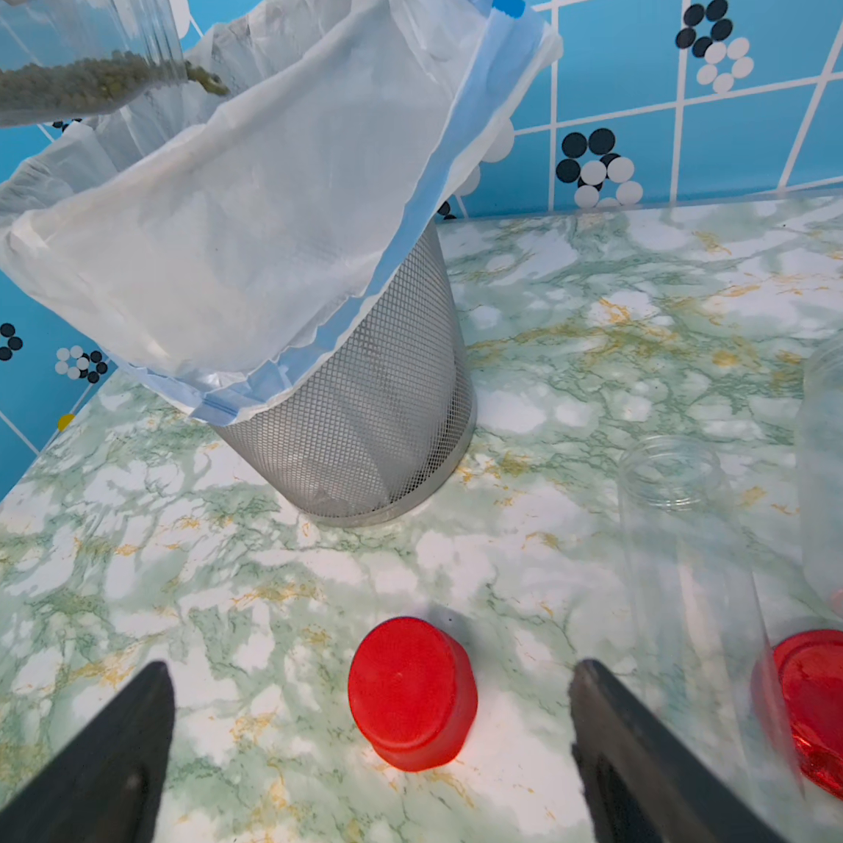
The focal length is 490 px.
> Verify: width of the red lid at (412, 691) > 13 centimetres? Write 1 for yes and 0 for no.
0
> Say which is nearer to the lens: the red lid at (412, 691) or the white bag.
The white bag
